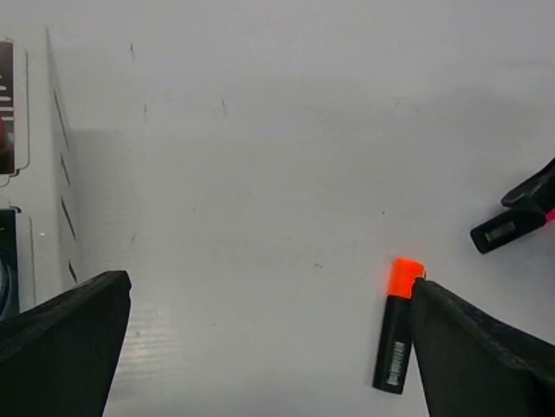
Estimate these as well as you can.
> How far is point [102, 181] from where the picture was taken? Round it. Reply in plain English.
Point [102, 181] sits 39 cm from the camera.
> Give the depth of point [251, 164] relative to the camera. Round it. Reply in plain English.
The camera sees point [251, 164] at a depth of 43 cm.
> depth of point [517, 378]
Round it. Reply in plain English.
The estimated depth of point [517, 378] from the camera is 8 cm.
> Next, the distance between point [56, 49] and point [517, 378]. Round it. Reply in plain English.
The direct distance between point [56, 49] and point [517, 378] works out to 42 cm.
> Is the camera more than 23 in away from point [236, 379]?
no
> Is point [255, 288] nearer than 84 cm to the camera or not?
yes
